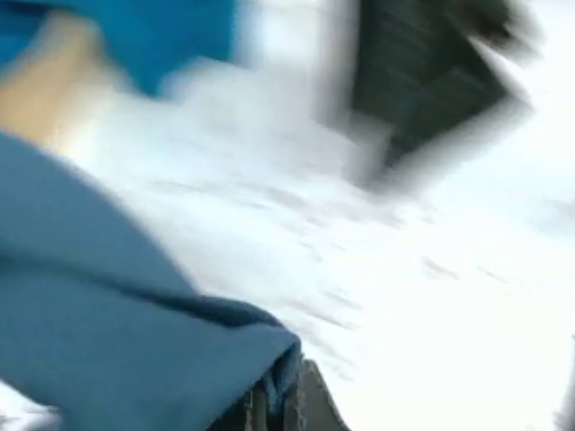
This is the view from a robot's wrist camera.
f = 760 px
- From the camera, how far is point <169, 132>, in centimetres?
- 54.2 cm.
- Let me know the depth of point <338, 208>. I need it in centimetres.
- 52.7 cm.
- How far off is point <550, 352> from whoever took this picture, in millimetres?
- 494 mm.
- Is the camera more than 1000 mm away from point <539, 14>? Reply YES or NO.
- NO.
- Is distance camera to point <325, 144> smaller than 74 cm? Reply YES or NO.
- YES.
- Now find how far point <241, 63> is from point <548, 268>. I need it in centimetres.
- 26.4 cm.
